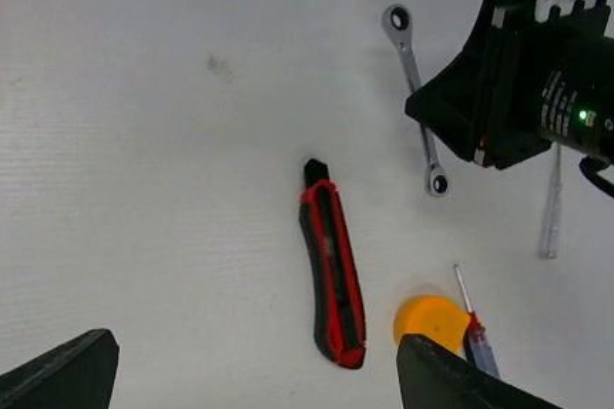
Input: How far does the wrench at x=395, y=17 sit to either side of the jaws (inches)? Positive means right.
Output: +3.8
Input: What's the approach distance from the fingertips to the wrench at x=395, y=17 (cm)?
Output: 36.2
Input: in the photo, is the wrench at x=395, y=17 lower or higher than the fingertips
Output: higher
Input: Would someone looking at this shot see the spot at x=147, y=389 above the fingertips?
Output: no
